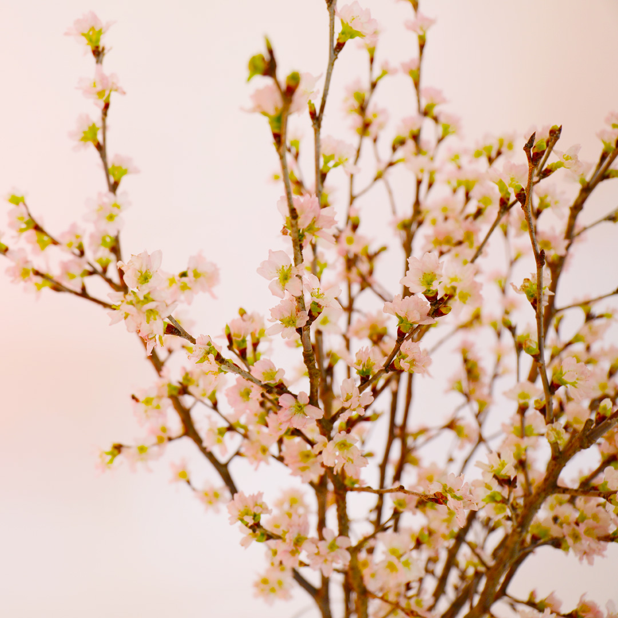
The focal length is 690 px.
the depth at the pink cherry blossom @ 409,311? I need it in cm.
37.3 cm
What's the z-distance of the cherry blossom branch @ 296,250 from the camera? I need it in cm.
34.9 cm
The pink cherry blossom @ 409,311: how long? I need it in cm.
2.9 cm
